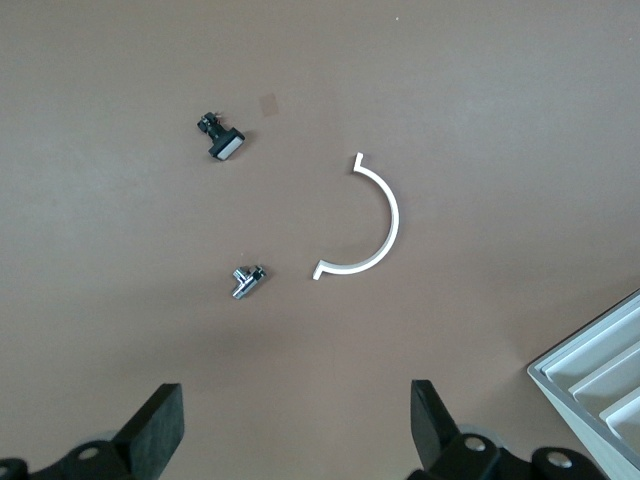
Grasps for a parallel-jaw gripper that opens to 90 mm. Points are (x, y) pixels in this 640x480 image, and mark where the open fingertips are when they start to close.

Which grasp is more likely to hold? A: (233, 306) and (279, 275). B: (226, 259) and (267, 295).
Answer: B

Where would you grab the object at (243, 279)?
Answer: [[232, 264], [258, 292]]

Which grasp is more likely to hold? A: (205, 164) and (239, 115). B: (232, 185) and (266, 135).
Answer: A

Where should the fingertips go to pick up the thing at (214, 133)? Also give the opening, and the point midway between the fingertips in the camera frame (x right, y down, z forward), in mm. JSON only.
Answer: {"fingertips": [[202, 155], [243, 121]], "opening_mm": 78, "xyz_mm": [-145, -153, 559]}

